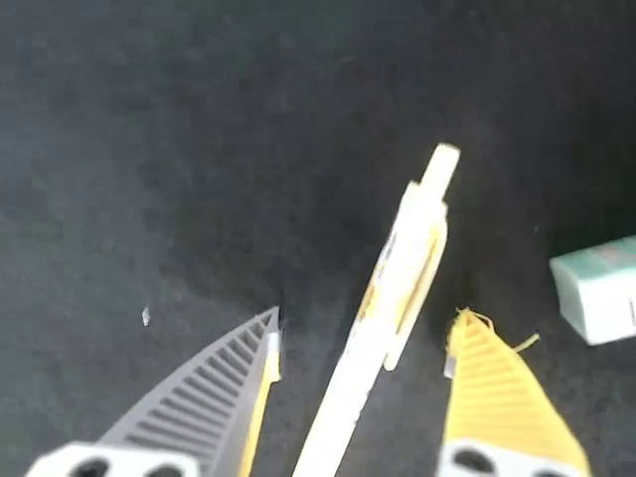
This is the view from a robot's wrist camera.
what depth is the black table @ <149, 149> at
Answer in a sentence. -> The depth at the black table @ <149, 149> is 4.8 in.
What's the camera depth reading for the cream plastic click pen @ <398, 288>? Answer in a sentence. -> The distance between the lens and the cream plastic click pen @ <398, 288> is 4.8 in.
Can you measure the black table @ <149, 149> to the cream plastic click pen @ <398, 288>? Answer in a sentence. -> The actual distance between the black table @ <149, 149> and the cream plastic click pen @ <398, 288> is close to 3.0 in.
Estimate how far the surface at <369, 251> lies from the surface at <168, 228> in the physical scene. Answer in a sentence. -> As the crow flies, the surface at <168, 228> to the surface at <369, 251> is 2.2 in.
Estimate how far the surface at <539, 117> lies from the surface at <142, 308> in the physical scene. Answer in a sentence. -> The surface at <539, 117> lies at a distance from the surface at <142, 308> of about 4.7 in.
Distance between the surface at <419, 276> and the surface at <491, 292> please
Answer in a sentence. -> Between the surface at <419, 276> and the surface at <491, 292>, the distance is 0.7 in.
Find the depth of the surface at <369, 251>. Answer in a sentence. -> The surface at <369, 251> lies at roughly 4.9 in from the camera.
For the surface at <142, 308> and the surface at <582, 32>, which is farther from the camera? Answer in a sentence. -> Depth comparison of the surface at <142, 308> and the surface at <582, 32>: the farther is the surface at <142, 308>.
